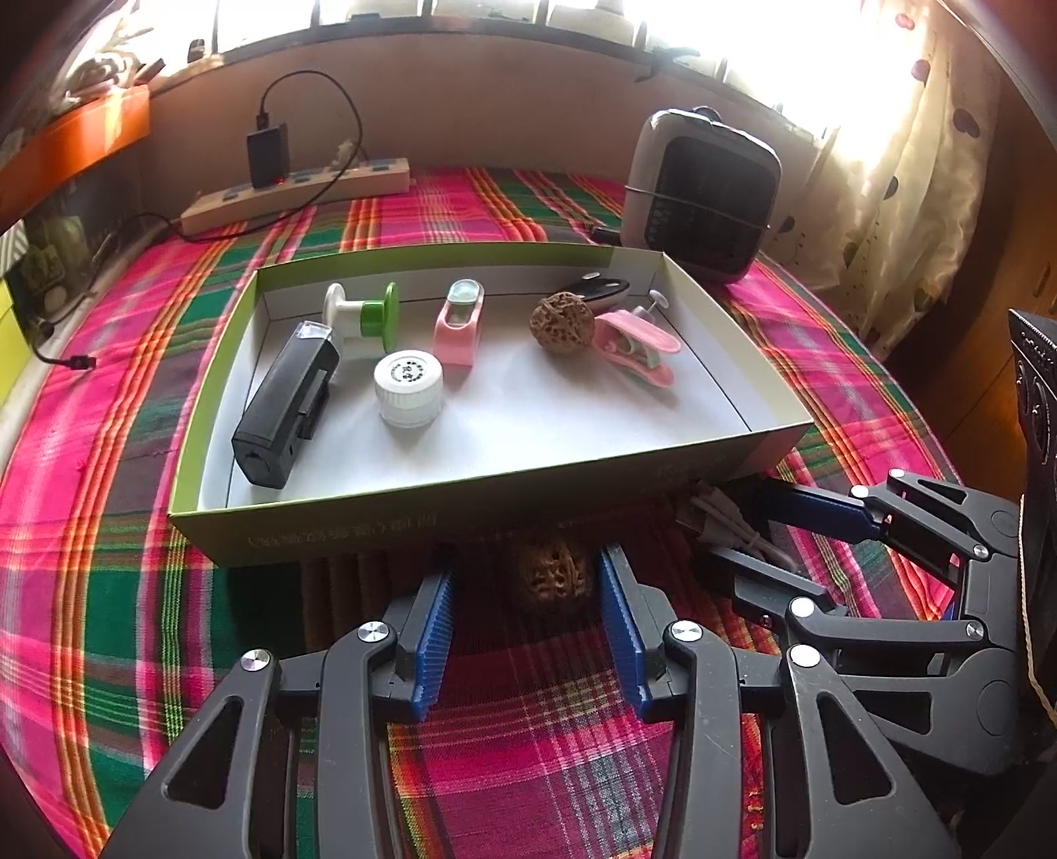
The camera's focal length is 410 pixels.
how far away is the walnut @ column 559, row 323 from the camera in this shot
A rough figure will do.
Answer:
It's roughly 18 cm from the lens.
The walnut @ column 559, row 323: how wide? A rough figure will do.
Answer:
The walnut @ column 559, row 323: about 3 cm.
